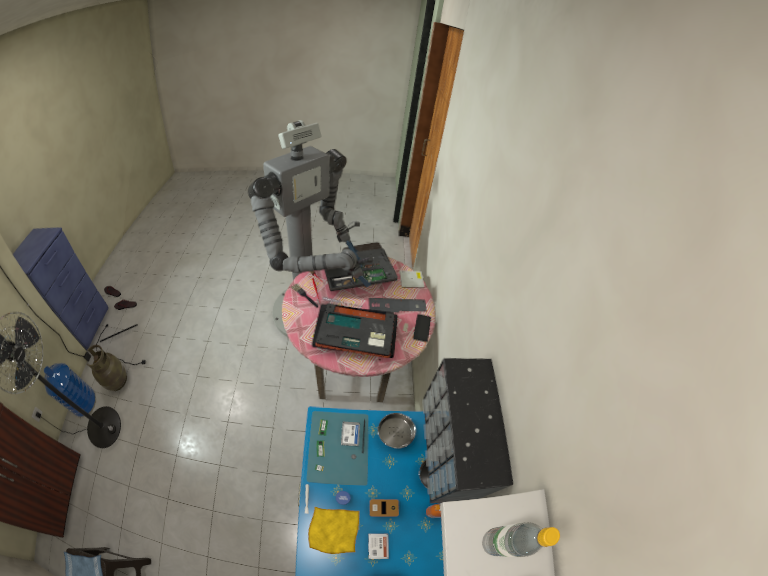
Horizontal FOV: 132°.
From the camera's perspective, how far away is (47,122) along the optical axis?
1.48 m

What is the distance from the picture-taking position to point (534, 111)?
75.0cm

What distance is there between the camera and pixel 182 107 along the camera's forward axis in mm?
3207

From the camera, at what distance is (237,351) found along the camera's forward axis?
2.25 metres

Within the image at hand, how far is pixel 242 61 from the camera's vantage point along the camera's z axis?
290.3cm

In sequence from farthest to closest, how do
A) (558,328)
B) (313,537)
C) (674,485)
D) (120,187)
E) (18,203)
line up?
(120,187) > (18,203) > (313,537) > (558,328) > (674,485)

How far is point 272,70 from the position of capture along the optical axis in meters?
3.03

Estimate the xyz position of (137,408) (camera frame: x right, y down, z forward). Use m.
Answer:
(-1.734, 0.847, 1.799)

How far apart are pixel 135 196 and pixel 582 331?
4.29 m

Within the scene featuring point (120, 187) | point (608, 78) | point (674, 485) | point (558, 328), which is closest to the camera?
point (674, 485)

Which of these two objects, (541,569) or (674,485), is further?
(541,569)

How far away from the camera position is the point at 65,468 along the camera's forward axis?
1.24 metres

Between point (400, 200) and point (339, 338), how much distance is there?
2104mm

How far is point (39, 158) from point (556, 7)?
337.6 centimetres

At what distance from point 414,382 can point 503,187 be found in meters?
1.58

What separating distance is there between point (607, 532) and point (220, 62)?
4478 mm

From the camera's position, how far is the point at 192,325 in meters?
2.33

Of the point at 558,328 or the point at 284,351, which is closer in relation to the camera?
the point at 558,328

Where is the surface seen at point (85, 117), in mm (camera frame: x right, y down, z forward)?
(-2783, -1589, 1934)

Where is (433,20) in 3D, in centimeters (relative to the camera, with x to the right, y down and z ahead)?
(36.9, -199.6, 191.9)

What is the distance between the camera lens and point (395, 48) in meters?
2.91

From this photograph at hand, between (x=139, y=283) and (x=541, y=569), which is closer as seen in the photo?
(x=541, y=569)

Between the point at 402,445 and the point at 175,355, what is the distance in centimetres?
187.8
